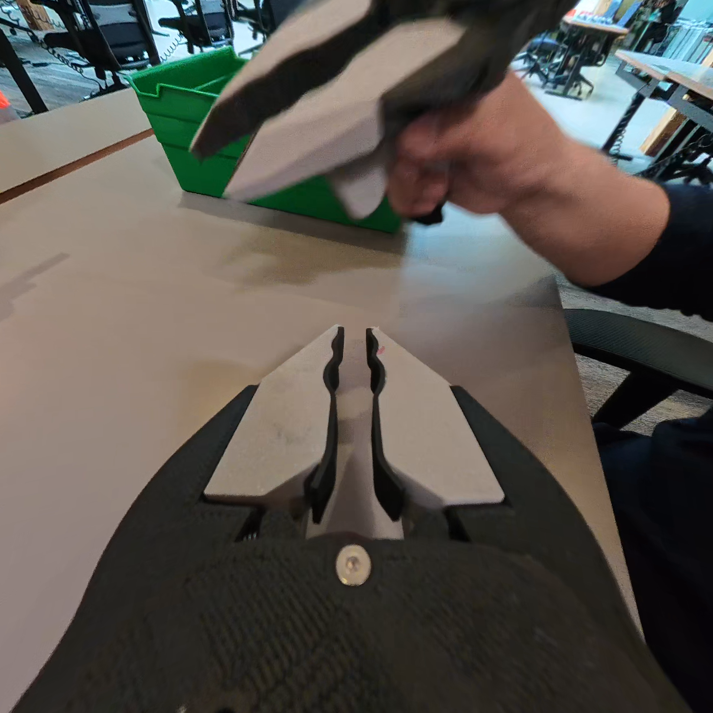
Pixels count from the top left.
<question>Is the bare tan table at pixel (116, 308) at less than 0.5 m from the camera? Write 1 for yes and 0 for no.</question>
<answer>1</answer>
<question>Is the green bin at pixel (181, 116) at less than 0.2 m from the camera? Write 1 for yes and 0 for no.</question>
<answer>0</answer>
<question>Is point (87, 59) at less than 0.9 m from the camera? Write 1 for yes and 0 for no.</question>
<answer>0</answer>
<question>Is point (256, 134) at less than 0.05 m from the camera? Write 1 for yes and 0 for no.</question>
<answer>0</answer>
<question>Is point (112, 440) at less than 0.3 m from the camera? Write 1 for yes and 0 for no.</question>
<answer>1</answer>
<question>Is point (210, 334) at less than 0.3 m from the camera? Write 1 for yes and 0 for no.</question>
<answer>1</answer>
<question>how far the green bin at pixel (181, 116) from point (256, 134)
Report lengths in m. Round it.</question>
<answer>Approximately 0.27 m.</answer>
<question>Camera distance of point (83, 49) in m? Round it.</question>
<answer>Looks like 1.92 m.</answer>
